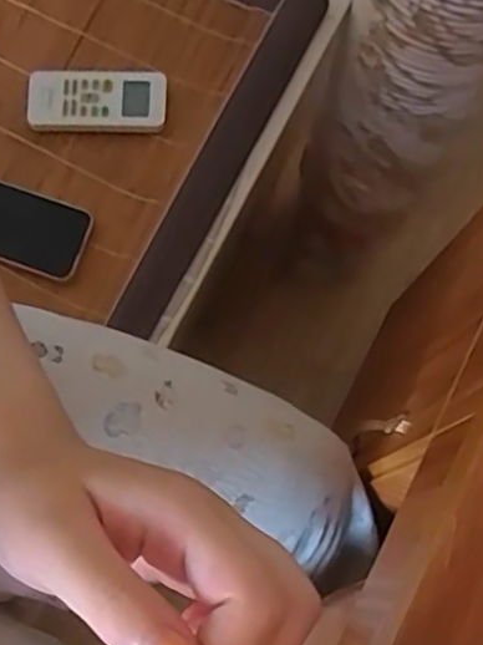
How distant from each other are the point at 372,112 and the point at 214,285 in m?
0.47

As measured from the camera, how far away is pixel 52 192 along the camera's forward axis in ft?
2.33

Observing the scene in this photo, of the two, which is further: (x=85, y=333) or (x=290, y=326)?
(x=290, y=326)

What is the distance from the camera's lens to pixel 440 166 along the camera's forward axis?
0.91 m

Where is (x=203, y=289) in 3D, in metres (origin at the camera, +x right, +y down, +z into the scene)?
(-0.067, -0.052, 1.253)

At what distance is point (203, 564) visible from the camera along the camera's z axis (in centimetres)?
20.4

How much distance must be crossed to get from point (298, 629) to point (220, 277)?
3.455ft

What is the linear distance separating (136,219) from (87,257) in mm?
57

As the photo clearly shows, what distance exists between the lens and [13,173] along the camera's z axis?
2.332 ft

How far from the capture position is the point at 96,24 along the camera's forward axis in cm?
76.6

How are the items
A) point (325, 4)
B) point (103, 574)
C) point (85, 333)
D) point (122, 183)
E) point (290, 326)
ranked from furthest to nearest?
point (290, 326), point (325, 4), point (122, 183), point (85, 333), point (103, 574)

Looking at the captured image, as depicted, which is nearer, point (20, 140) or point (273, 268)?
point (20, 140)

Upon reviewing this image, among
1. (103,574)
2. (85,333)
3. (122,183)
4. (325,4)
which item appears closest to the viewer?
(103,574)

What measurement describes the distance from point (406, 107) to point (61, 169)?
357 millimetres

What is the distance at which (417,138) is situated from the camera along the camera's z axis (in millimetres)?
864

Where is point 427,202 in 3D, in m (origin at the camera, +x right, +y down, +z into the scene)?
(0.214, -0.136, 0.938)

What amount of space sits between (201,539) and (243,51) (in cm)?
63.0

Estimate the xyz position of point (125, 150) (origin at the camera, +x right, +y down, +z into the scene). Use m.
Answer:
(-0.114, -0.162, 0.724)

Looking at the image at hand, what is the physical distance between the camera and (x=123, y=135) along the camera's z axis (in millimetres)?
725

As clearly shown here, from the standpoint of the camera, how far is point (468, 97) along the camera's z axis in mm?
810

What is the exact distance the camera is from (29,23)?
76.1 cm

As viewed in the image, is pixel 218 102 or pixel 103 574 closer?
pixel 103 574

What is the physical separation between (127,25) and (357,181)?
13.23 inches
